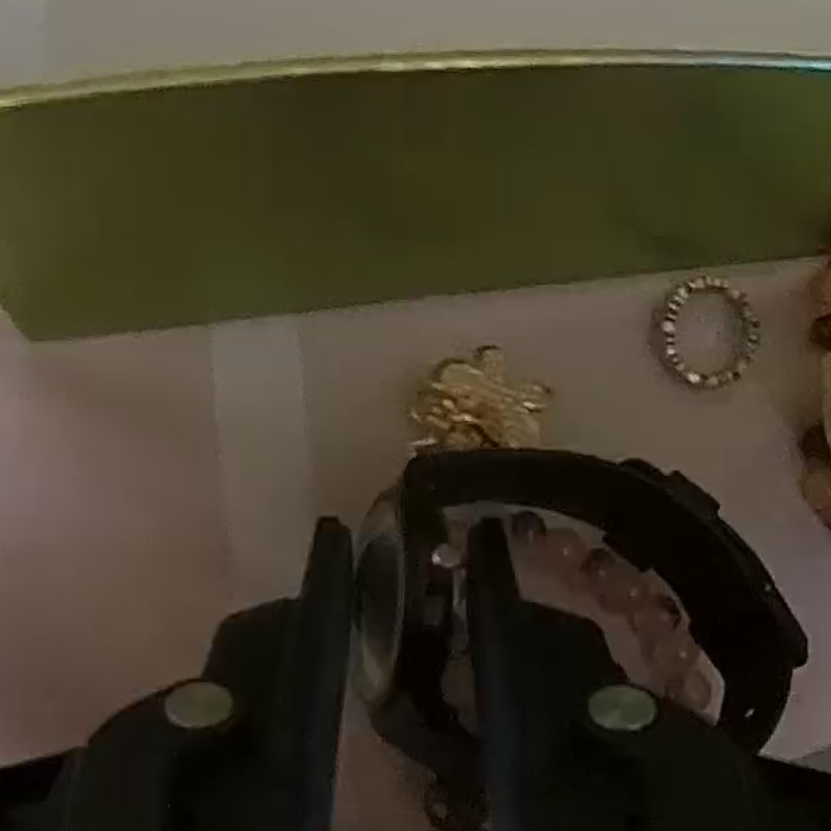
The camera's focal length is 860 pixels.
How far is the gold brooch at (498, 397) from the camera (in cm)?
15.2
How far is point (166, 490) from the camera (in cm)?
13.9
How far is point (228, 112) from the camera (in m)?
0.090
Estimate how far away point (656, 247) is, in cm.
15.3
